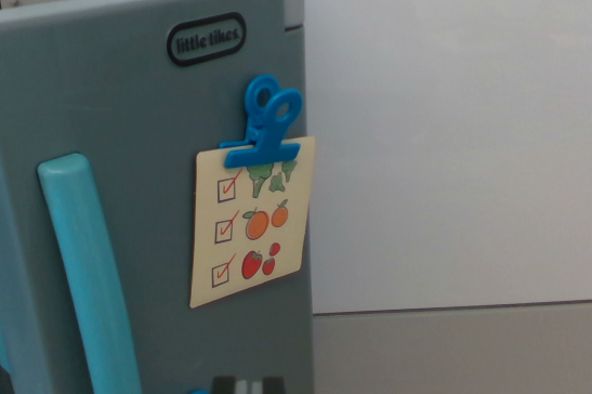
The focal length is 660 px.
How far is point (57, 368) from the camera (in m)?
0.259
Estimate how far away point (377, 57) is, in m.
0.536
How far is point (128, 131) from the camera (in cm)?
26.2
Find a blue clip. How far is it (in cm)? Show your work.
Pixel: (271, 131)
Opposite edges: (250, 166), (288, 88)
Span in pixels = √((288 − 250)² + (166 − 88)²) = 87 px
True span ≈ 4.1 cm
Depth = focal length × true span ÷ span in pixels = 660 × 4.1 ÷ 87 = 31.1 cm
